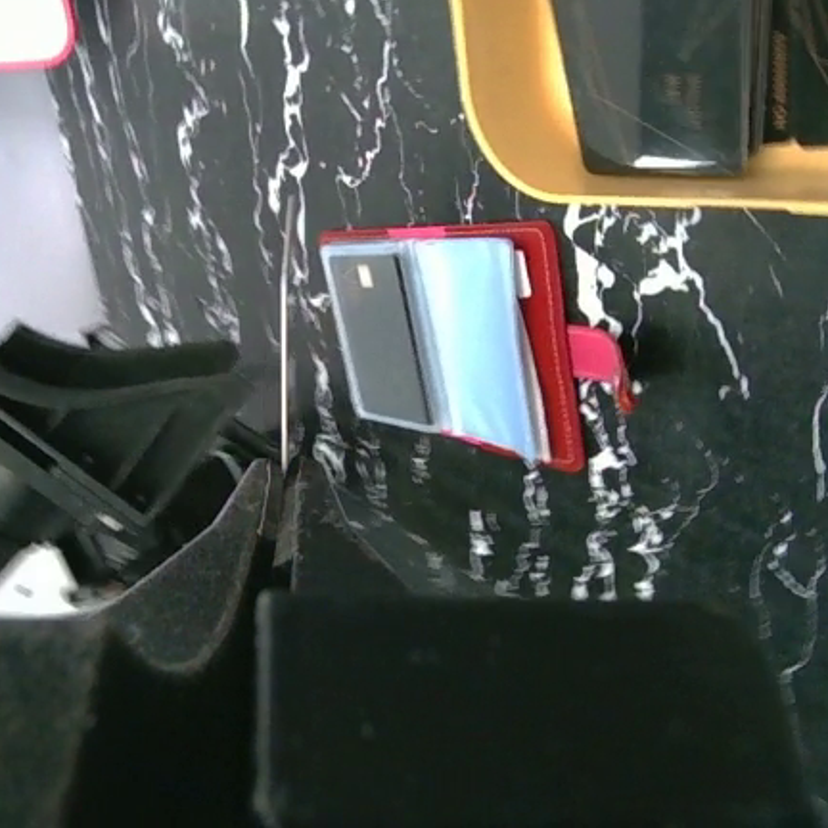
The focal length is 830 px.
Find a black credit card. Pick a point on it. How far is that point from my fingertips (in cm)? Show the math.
Where the fingertips would meet: pixel (285, 475), depth ~ 14.9 cm
Black credit card: pixel (365, 273), depth ~ 39.9 cm
Ahead = object depth - fingertip depth = 39.9 - 14.9 = 25.0 cm
Right of the fingertips ~ 2.5 cm
Down from the fingertips ~ -6.7 cm
Straight-line distance = sqrt(ahead**2 + right**2 + down**2) = sqrt(25.0**2 + 2.5**2 + (-6.7)**2) = 26.0 cm
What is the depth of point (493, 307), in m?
0.34
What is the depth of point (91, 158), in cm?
69.7
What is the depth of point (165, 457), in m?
0.39
